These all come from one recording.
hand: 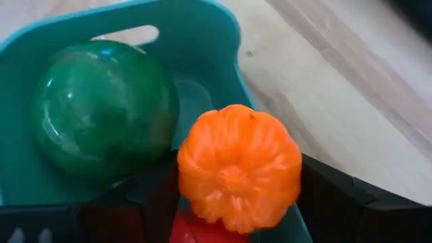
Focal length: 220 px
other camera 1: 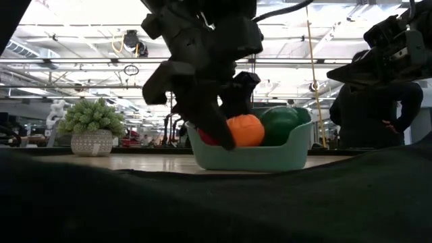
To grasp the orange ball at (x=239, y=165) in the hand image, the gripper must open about 5.0 cm.
